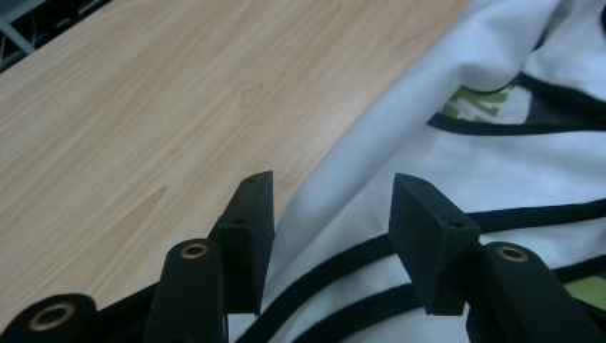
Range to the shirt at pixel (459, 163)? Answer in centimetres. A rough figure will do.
The shirt at pixel (459, 163) sits about 14 cm away.

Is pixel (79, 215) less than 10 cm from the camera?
no

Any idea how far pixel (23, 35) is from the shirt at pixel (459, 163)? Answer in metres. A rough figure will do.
Roughly 1.75 m in a straight line.

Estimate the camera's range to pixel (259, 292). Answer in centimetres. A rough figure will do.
8 cm from the camera.

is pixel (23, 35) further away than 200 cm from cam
no

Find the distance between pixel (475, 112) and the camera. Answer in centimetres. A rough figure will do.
Looks like 15 cm.

